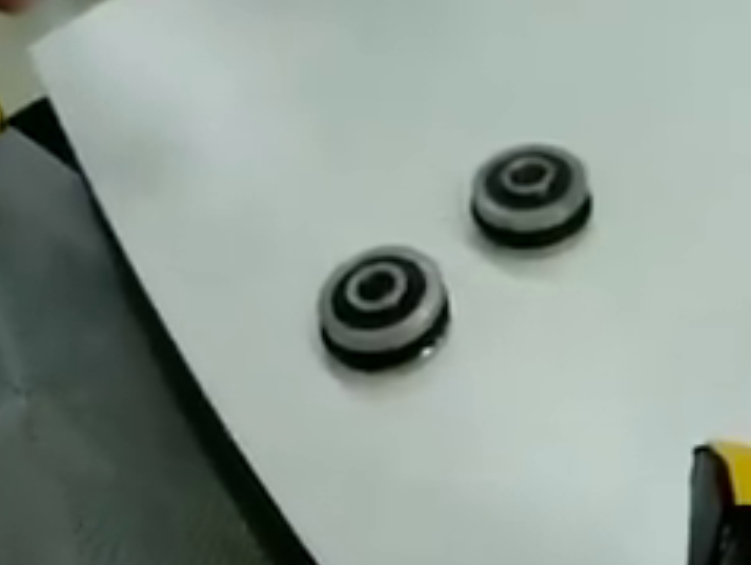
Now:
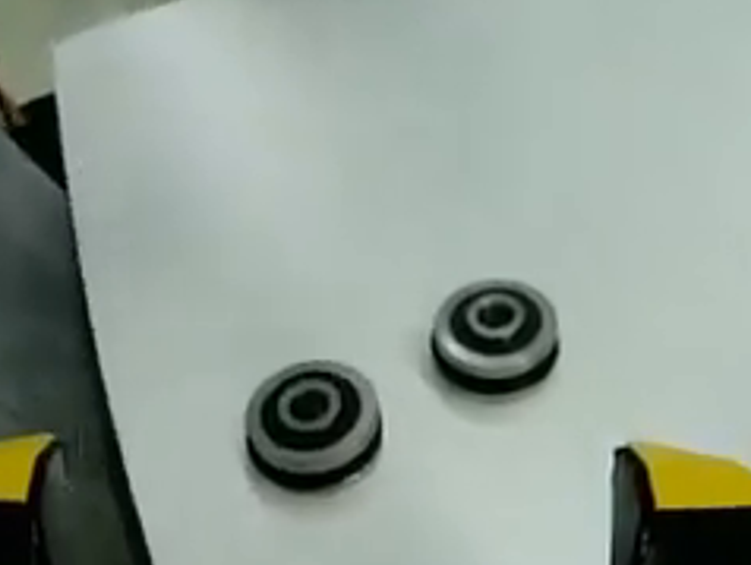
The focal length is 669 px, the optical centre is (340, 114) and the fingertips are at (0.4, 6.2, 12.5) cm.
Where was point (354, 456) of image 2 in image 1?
[428, 327]
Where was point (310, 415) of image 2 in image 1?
[379, 294]
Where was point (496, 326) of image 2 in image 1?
[531, 183]
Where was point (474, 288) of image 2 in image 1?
[504, 155]
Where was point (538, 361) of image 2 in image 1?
[574, 211]
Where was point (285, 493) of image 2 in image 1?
[365, 375]
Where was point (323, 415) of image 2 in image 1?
[391, 293]
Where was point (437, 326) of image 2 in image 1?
[474, 193]
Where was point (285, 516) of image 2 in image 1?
[369, 395]
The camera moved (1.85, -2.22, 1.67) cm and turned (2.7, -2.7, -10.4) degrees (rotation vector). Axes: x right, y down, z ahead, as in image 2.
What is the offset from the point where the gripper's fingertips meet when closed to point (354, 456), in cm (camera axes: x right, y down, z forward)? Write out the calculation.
Match in image 1: (428, 327)
Lens distortion: too large to triangulate
Depth ≈ 17.7 cm
Right of the camera ≈ 0.4 cm
Down from the camera ≈ 10.0 cm
Offset = (right, down, depth) − fingertips = (0.4, 10.0, 17.7) − (0.4, 6.2, 12.5) = (0.0, 3.8, 5.2) cm
Would closing now pinch that exact spot? no
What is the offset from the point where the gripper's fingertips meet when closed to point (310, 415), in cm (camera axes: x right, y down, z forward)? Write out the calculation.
Match in image 1: (379, 294)
Lens distortion: too large to triangulate
Depth ≈ 19.0 cm
Right of the camera ≈ -0.9 cm
Down from the camera ≈ 9.2 cm
Offset = (right, down, depth) − fingertips = (-0.9, 9.2, 19.0) − (0.4, 6.2, 12.5) = (-1.3, 3.0, 6.5) cm
Would closing now pinch that exact spot? no
